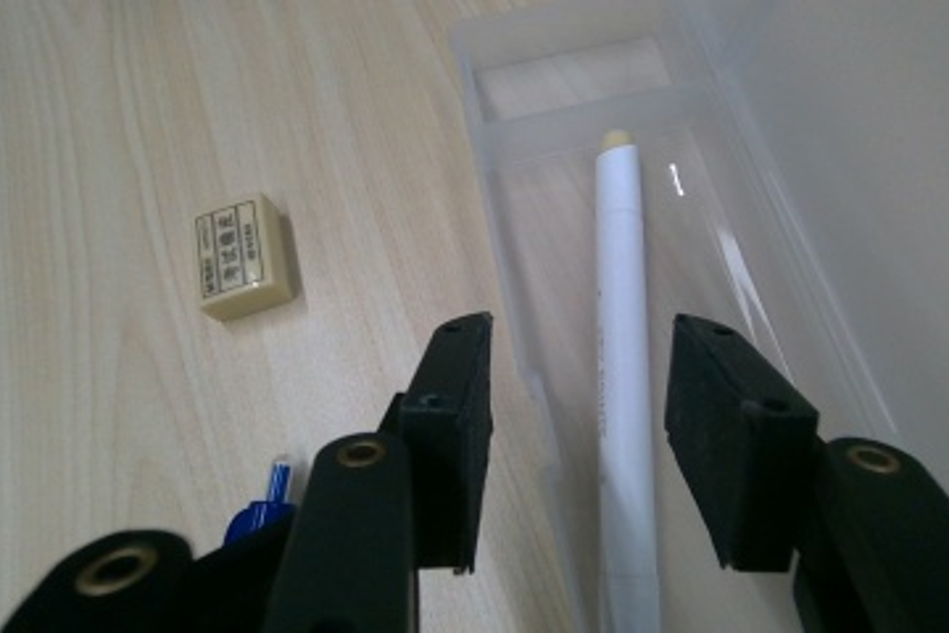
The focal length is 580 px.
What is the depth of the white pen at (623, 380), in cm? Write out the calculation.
Actual size ≈ 1.1 cm
Edges: (600, 381), (648, 380)
Size in pixels = √((648 − 600)² + (381 − 380)²) = 48 px
Distance = focal length × actual size ÷ size in pixels = 580 × 1.1 ÷ 48 = 13.3 cm
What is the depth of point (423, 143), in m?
0.186
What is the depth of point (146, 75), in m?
0.207
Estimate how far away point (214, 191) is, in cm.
18.5
